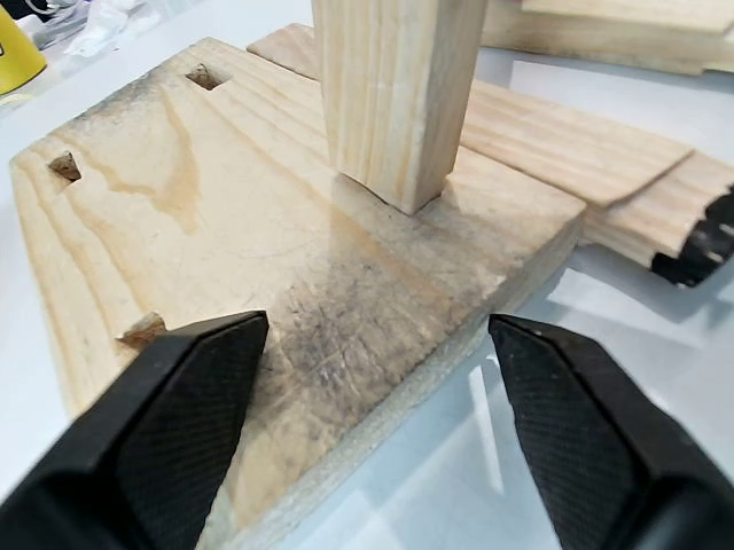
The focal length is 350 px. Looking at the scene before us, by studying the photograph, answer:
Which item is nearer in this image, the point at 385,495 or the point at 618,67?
the point at 385,495

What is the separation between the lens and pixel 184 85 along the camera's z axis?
188mm

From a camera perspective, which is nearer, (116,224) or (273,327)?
(273,327)

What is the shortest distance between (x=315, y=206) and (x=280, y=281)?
1.22 inches

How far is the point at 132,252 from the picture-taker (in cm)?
12.5

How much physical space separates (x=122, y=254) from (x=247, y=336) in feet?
0.253

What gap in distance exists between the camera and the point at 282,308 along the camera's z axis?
0.100 meters

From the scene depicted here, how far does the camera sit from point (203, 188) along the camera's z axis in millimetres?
139

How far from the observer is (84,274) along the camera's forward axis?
0.124 metres

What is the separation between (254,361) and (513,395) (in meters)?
0.064

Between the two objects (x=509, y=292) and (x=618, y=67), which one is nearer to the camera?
(x=509, y=292)

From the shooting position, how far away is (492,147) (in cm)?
13.2

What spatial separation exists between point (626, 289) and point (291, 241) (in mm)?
111

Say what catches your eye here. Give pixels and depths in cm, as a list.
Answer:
- seat board [231,262]: 11.4 cm

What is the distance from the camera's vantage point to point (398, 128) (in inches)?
3.77

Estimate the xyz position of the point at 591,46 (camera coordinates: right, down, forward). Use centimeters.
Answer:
(11.4, -13.3, 18.2)

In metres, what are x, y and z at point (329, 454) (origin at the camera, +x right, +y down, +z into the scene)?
(-0.010, 0.035, 0.079)

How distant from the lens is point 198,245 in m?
0.121
